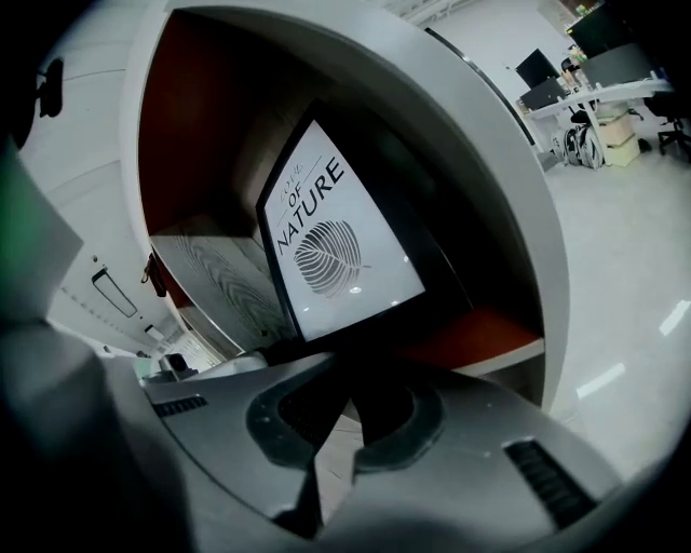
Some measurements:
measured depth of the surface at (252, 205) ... 21.5 centimetres
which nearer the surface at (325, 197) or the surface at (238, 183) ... the surface at (325, 197)
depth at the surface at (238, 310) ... 18.6 centimetres
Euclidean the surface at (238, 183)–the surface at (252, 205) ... 4.4 centimetres
